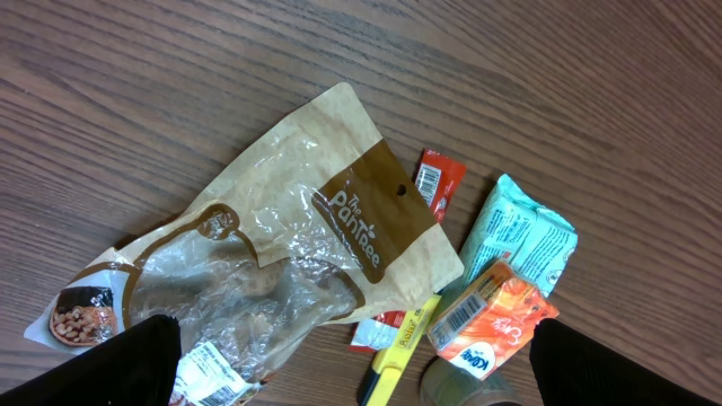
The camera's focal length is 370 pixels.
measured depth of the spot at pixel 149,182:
218 millimetres.
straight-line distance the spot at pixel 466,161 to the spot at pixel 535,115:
59 millimetres.
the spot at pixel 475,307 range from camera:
237 millimetres.
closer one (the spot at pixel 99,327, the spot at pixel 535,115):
The spot at pixel 99,327.
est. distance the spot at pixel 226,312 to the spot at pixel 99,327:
71 millimetres.
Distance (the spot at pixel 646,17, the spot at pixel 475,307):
233 millimetres.
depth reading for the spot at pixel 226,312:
219 millimetres.
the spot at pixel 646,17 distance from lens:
251 millimetres.
